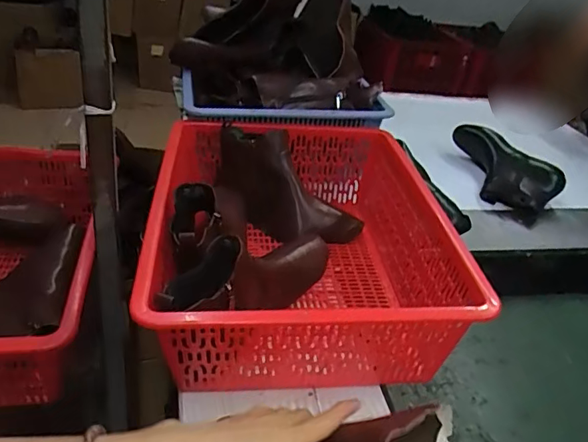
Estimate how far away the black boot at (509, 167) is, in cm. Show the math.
Endpoints: (452, 133), (558, 194)
Physical size ≈ 26.9 cm
Apparent size = √((558 - 452)² + (194 - 133)²) = 122 px
Focal length ≈ 500 px
Distance = focal length · physical size / apparent size = 500 · 26.9 / 122 = 110.2 cm
